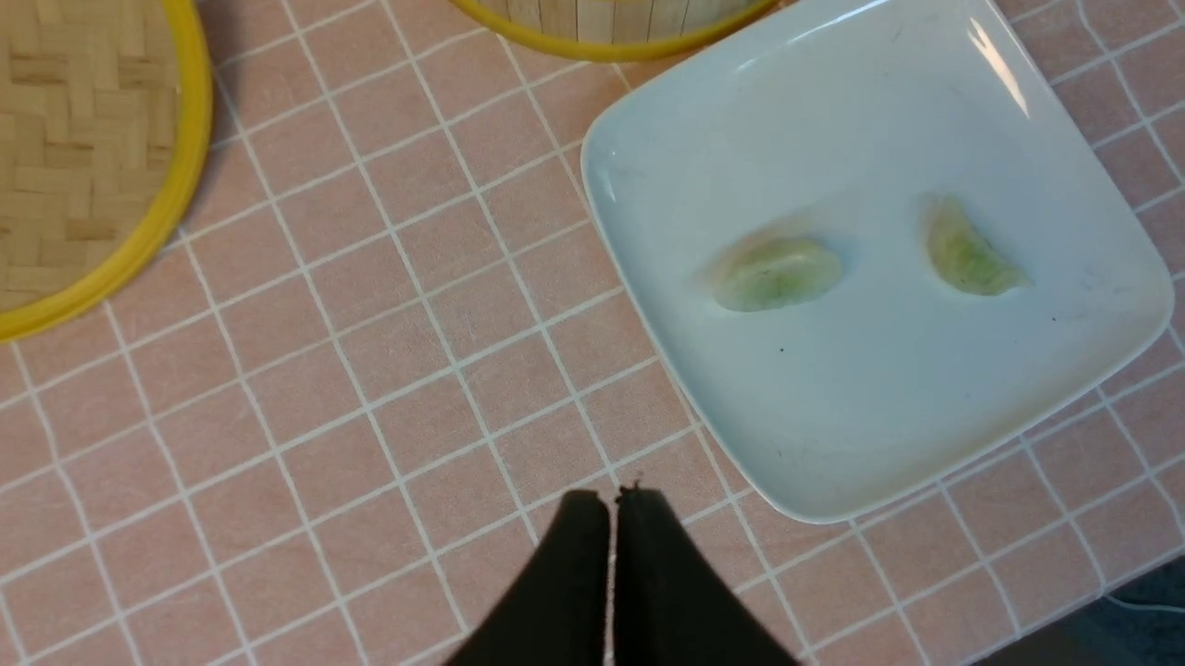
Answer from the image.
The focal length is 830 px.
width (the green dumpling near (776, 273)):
0.033 meters.
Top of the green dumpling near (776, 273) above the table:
0.029 meters.
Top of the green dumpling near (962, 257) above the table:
0.029 meters.
